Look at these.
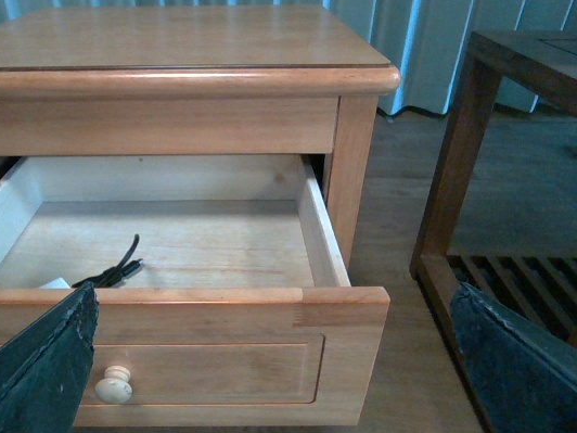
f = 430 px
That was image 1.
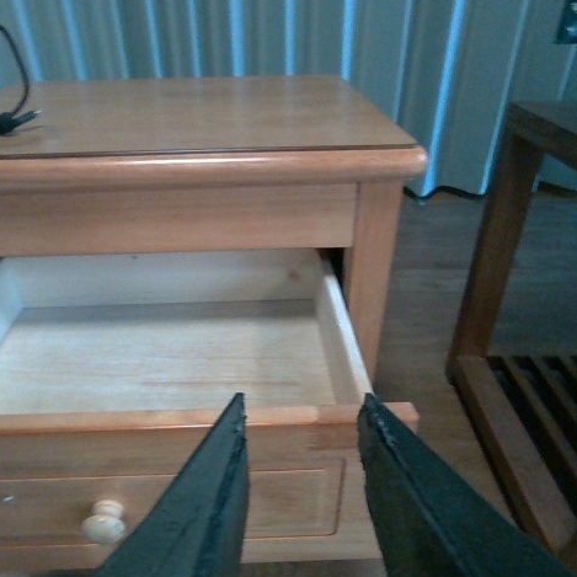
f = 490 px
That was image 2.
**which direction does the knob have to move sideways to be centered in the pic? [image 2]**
right

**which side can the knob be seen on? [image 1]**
left

